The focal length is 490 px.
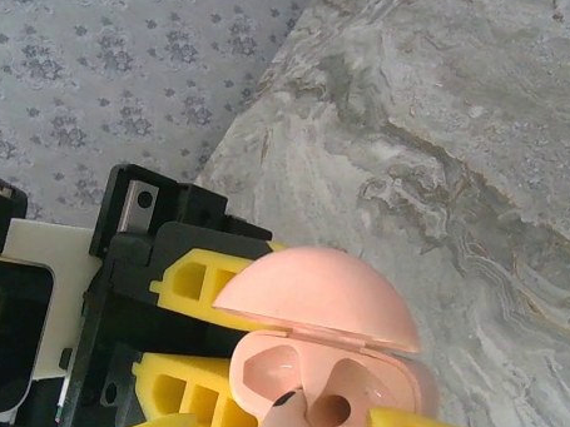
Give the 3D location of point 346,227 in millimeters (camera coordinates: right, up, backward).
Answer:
(52, -12, -418)

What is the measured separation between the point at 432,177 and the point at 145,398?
0.962 feet

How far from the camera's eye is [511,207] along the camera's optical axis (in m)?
0.315

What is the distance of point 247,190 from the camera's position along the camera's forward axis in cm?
56.4

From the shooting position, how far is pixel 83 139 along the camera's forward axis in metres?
0.646

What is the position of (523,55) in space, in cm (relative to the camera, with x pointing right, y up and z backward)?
(17.3, 11.5, -36.5)

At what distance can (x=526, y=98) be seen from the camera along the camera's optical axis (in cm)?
34.5

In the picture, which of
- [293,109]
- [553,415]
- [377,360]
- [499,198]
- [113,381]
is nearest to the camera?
[377,360]

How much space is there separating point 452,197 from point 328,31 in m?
0.319

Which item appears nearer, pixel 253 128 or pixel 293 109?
pixel 293 109

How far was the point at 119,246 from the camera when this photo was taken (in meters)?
0.161

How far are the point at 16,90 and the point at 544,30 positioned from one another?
1.838 ft

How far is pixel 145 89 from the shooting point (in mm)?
661

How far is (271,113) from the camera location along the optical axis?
606mm

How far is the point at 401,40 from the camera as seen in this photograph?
479 millimetres

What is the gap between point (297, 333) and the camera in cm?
10.9

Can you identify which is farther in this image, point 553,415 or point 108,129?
point 108,129

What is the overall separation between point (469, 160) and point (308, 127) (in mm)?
211

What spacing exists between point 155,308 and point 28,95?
54.2 centimetres

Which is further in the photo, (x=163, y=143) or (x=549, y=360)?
(x=163, y=143)

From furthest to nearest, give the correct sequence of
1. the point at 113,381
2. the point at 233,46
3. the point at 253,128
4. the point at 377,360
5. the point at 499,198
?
the point at 233,46, the point at 253,128, the point at 499,198, the point at 113,381, the point at 377,360

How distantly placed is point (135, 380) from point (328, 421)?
68 millimetres

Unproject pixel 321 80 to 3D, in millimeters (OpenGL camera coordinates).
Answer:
(40, 146, -553)
